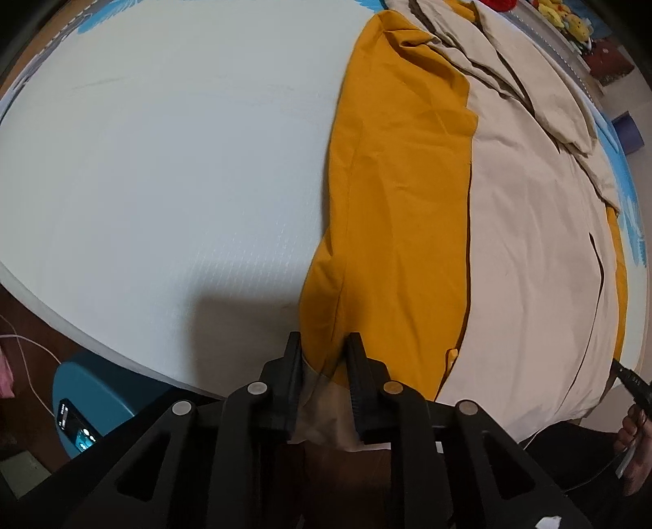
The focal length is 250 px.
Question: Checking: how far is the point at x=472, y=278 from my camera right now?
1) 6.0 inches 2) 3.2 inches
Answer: 1) 6.0 inches

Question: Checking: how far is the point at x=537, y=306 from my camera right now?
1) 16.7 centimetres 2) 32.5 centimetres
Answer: 1) 16.7 centimetres

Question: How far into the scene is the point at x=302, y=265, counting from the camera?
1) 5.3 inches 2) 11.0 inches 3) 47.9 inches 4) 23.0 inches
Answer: 1) 5.3 inches

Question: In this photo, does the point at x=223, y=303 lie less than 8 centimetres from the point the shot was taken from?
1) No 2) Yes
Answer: 1) No

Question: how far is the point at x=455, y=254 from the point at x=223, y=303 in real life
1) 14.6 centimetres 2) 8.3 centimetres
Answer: 1) 14.6 centimetres

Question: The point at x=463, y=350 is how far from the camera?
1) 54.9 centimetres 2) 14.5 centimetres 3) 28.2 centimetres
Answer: 2) 14.5 centimetres

